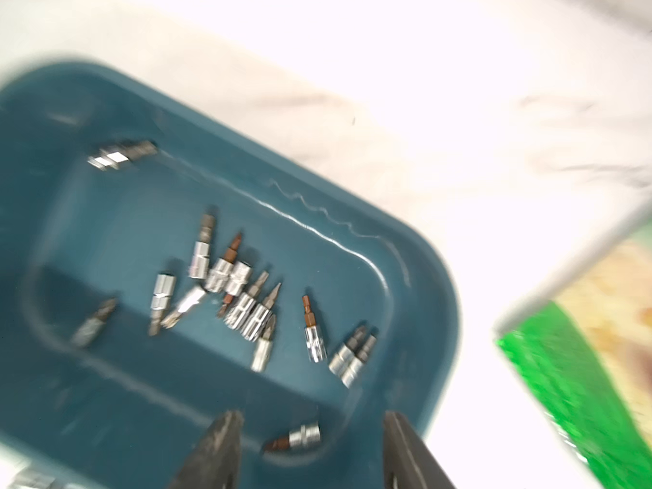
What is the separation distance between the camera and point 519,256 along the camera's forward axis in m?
0.221

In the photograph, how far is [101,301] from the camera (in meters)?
0.199

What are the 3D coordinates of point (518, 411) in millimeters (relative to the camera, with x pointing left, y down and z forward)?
(-127, 104, 219)

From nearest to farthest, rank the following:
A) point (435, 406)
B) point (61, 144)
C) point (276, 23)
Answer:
point (435, 406) → point (61, 144) → point (276, 23)

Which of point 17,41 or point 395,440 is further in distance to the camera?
point 17,41

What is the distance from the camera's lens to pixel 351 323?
8.30 inches

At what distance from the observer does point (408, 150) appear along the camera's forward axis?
217 mm

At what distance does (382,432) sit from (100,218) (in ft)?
0.693

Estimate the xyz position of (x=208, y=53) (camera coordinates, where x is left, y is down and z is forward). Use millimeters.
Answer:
(77, -116, 209)

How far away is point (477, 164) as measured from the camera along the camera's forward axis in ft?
0.723

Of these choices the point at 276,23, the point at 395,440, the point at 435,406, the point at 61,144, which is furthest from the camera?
the point at 276,23

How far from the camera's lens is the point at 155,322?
20.0 cm

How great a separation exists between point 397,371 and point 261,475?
0.100m

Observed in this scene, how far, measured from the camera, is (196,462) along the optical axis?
2.84 inches

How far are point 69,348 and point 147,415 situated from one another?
6.4 centimetres

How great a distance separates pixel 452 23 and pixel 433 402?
0.722ft

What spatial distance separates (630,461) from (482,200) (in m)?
0.181

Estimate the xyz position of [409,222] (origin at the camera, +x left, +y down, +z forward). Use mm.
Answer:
(-54, -13, 216)

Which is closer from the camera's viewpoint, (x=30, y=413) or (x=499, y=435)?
(x=30, y=413)

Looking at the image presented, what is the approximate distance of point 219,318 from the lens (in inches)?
8.05

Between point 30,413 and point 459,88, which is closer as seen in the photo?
point 30,413

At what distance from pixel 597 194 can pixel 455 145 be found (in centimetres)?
10.1

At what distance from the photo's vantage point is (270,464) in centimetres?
20.1
